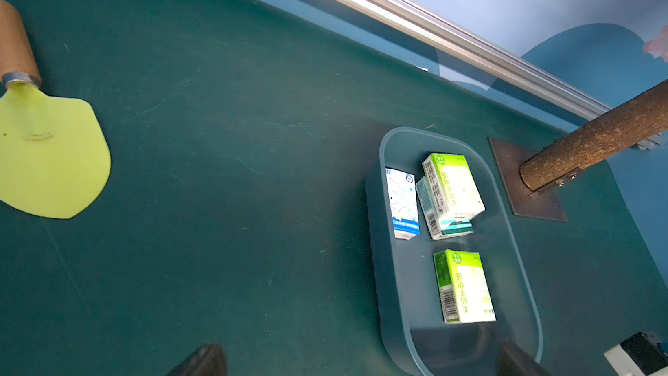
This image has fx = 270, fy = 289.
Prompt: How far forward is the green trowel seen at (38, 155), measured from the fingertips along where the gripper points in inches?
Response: 5.1 inches

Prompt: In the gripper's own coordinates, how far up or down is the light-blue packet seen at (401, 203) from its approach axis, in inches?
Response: down 2.6 inches

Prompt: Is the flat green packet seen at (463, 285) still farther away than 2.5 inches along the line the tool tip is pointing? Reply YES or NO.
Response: YES

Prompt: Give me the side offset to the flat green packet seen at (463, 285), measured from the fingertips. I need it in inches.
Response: right 4.2 inches

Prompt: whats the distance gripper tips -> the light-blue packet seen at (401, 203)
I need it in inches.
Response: 8.3 inches

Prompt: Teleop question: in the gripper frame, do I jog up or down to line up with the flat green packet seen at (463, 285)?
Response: down

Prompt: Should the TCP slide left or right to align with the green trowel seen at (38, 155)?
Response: left

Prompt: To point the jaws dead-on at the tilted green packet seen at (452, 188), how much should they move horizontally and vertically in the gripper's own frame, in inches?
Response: right 4.0 inches / down 2.1 inches

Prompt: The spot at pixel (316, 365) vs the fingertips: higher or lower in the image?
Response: lower

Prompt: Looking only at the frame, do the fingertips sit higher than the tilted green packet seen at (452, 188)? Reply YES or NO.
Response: NO

